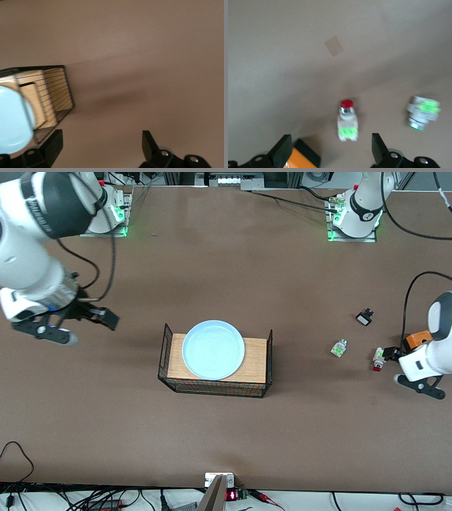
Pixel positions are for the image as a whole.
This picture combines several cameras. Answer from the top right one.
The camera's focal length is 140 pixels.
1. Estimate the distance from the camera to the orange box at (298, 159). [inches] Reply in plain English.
The orange box at (298, 159) is at a depth of 10.0 inches.
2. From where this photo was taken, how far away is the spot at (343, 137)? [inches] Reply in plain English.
The estimated depth of the spot at (343, 137) from the camera is 10.7 inches.
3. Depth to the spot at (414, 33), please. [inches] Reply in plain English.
Relative to the camera, the spot at (414, 33) sits at a depth of 9.1 inches.
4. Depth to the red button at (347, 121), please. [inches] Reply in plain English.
The red button at (347, 121) lies at roughly 10.0 inches from the camera.
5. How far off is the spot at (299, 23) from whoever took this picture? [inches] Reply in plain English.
Seen from the camera, the spot at (299, 23) lies at a depth of 9.0 inches.
